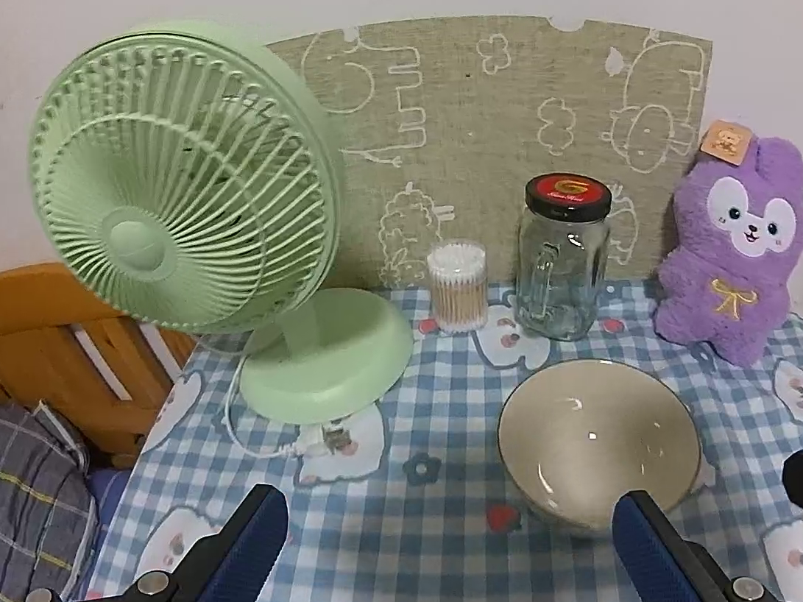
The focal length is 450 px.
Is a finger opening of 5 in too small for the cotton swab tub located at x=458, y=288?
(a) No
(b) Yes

(a) No

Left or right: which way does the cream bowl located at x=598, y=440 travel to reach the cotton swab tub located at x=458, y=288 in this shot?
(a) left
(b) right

(a) left

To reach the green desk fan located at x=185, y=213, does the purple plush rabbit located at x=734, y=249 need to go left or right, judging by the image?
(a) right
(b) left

(b) left

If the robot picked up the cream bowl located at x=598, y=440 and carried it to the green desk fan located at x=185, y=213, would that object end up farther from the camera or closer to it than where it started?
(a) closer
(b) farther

(a) closer

